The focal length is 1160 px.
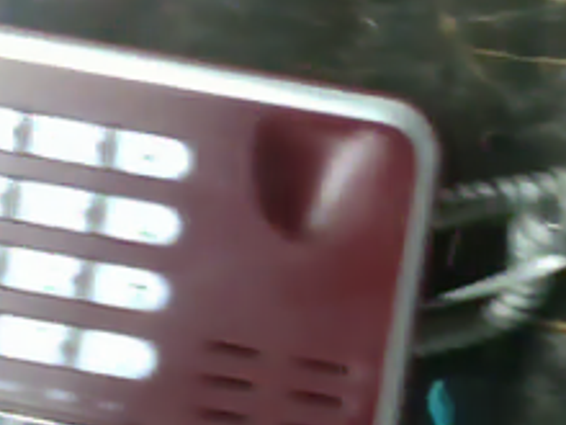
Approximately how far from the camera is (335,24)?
35.1 centimetres

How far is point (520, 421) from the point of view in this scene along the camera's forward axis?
347mm

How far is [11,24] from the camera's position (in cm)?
37.2

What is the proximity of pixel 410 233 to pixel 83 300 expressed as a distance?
89mm

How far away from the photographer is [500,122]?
13.50 inches

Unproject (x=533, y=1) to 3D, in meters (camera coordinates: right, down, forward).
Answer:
(0.074, -0.063, 0.339)

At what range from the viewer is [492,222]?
1.112 feet

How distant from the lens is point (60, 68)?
32.6 cm

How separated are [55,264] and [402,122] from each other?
0.101 meters

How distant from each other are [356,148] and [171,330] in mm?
69

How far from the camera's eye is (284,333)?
12.25 inches

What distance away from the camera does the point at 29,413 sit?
1.054 ft

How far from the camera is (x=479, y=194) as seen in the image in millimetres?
335

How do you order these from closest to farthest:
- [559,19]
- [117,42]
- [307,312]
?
1. [307,312]
2. [559,19]
3. [117,42]

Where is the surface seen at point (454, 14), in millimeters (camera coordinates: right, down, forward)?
(51, -60, 344)

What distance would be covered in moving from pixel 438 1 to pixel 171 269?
113 mm

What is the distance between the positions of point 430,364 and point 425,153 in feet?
0.248

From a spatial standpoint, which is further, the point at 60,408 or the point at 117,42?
the point at 117,42

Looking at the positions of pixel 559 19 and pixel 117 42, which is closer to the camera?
pixel 559 19

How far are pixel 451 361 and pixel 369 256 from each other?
0.060 meters

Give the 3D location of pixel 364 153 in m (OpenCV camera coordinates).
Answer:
(0.022, -0.016, 0.310)

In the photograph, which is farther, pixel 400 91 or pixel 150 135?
pixel 400 91

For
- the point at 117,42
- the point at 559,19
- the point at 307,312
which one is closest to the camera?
the point at 307,312
